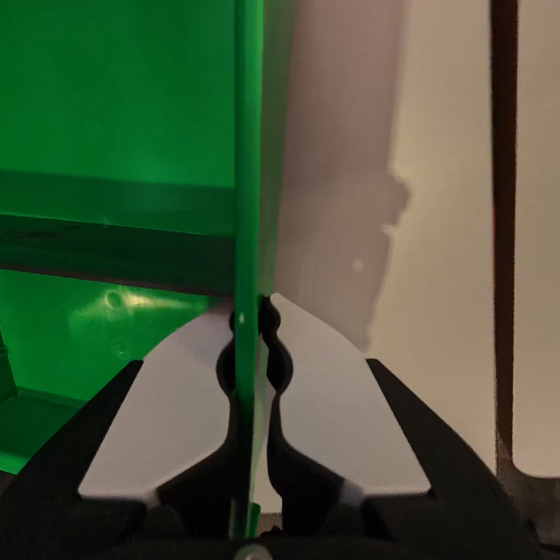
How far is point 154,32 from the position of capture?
0.511ft

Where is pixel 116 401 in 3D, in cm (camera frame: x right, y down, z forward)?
(-3.9, 2.9, 7.7)

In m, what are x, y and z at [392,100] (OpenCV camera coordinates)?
(0.050, -0.079, 0.176)

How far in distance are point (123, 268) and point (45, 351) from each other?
12.9 cm

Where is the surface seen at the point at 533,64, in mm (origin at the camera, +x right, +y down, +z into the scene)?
(117, -98, 188)

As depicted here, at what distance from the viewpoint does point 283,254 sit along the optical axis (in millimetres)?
209

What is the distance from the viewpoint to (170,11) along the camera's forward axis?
0.153m

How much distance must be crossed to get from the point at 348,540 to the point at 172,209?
0.513 feet

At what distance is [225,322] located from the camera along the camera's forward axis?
11.1 cm

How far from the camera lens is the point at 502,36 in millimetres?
186

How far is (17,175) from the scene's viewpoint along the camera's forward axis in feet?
0.598

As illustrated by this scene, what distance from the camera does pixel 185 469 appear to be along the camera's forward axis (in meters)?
0.062

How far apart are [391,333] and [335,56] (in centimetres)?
14.8

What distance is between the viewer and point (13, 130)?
0.177 meters

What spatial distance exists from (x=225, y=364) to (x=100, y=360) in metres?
0.142

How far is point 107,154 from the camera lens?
0.173 meters
